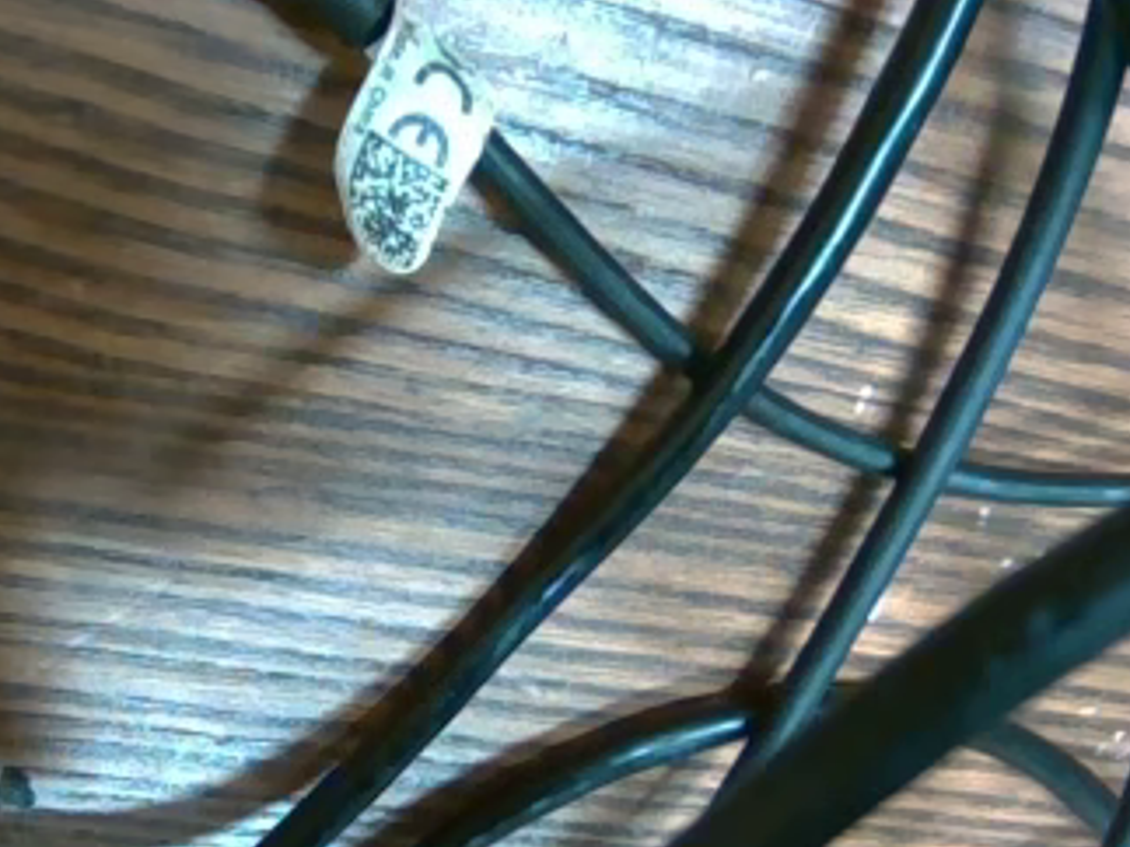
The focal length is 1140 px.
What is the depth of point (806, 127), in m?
0.10
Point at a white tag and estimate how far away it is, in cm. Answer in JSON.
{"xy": [418, 120], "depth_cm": 8.3}
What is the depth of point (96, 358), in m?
0.10
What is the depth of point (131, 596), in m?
0.11
